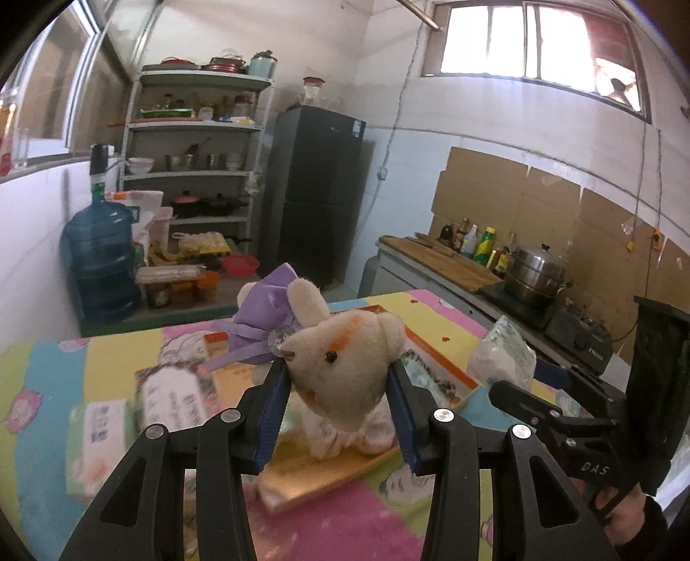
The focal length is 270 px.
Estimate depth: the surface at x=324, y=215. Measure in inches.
Roughly 81.5 in.
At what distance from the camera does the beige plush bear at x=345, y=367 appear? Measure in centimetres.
Its depth is about 10.8 cm.
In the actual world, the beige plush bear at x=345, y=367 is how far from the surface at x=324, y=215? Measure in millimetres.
Straight line: 2077 mm.
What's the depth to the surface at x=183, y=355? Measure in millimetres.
It's about 306 mm away.
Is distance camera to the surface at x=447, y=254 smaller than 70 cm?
no
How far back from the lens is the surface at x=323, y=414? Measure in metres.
I'd say 0.117 m.
